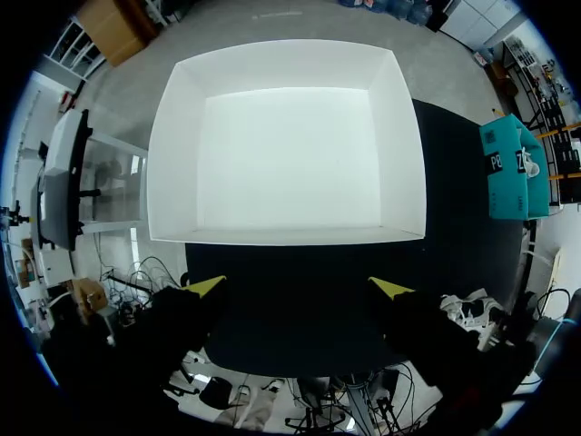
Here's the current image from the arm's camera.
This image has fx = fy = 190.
In this picture, how far from the camera is the box at <173, 164>? In cm, please. Round it.
27 centimeters
How far are the box at <173, 164> and the surface at <180, 224> from each other? In cm, please. Round it.
10 centimeters
Please determine whether the surface at <296, 346> is closer to the camera than the surface at <180, 224>.
no
From the camera's point of view, is the surface at <368, 187> more than 70 centimeters away?
no
